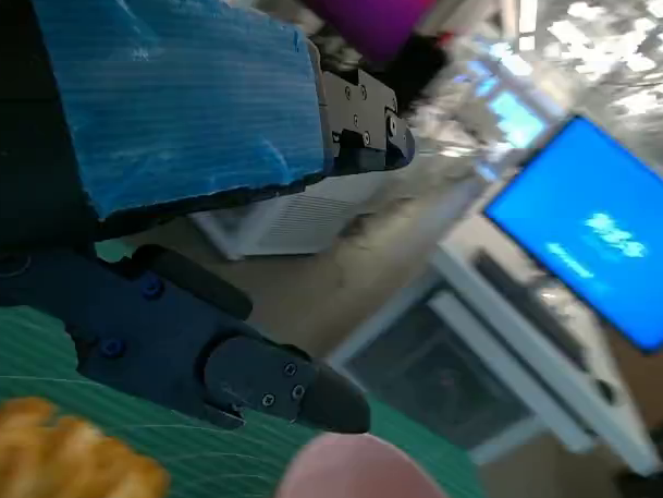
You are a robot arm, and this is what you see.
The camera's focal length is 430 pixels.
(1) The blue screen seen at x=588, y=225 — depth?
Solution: Roughly 40.4 inches.
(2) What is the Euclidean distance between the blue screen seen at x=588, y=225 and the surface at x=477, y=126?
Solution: Roughly 91.6 inches.
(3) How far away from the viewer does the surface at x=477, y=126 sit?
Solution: Roughly 124.0 inches.
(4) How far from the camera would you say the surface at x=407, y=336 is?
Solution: Roughly 49.7 inches.
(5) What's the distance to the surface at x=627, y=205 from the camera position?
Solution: Roughly 39.0 inches.
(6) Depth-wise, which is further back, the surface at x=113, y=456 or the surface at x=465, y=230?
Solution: The surface at x=465, y=230.
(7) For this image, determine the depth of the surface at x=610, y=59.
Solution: Roughly 114.1 inches.
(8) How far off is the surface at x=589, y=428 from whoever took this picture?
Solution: Roughly 37.6 inches.
